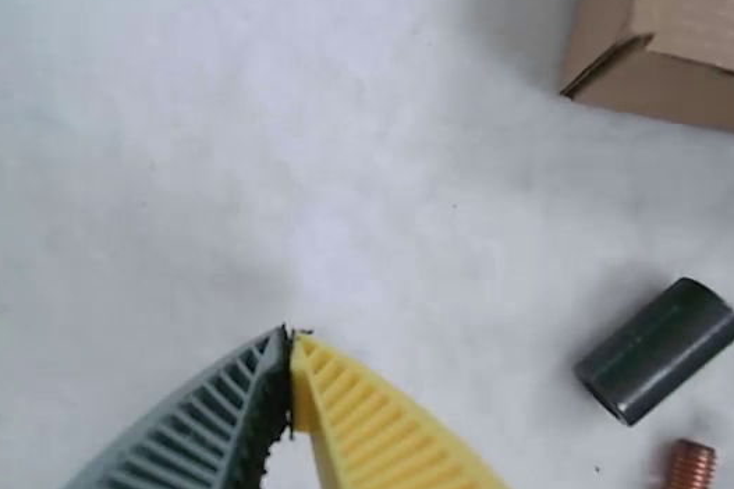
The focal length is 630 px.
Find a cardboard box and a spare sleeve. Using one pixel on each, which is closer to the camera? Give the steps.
Cardboard box: at (660, 55), depth ~ 11.7 cm
Spare sleeve: at (658, 350), depth ~ 14.0 cm
Depths: 11.7 < 14.0
Answer: cardboard box
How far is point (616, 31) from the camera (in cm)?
12.2
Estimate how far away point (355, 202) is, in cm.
16.1
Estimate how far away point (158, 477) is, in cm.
8.9
